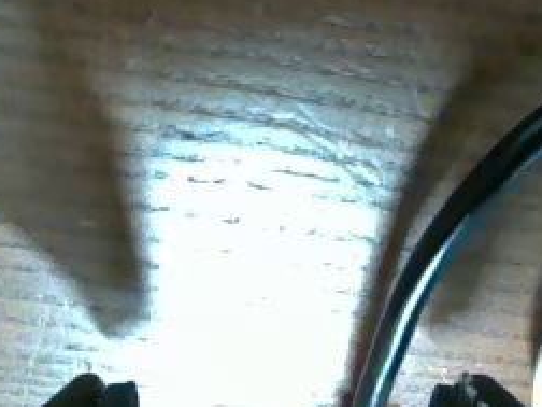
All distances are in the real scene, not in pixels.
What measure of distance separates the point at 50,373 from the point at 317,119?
0.195ft

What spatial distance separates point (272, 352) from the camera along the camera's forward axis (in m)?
0.109

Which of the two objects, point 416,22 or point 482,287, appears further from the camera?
point 482,287

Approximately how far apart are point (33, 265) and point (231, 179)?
1.23 inches

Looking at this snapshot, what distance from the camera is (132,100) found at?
0.084m

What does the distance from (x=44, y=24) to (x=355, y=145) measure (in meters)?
0.040

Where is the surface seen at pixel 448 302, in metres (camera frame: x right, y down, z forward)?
(0.026, 0.015, 0.103)

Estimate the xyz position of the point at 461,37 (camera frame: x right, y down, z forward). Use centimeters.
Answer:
(2.2, -1.9, 8.0)

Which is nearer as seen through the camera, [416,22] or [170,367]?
[416,22]

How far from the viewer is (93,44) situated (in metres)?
0.080

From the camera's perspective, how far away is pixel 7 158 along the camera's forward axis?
8.8 centimetres

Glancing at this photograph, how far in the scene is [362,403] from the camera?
0.347 feet

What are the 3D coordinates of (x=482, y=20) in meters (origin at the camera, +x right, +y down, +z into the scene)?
(0.024, -0.021, 0.079)

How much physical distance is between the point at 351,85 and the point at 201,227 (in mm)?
28

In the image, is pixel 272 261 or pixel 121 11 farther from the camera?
pixel 272 261

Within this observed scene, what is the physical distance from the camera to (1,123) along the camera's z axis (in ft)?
0.281

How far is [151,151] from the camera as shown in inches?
3.48

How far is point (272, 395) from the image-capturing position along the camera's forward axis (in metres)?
0.114

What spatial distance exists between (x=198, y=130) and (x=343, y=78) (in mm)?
19

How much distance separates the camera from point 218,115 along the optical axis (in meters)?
0.085
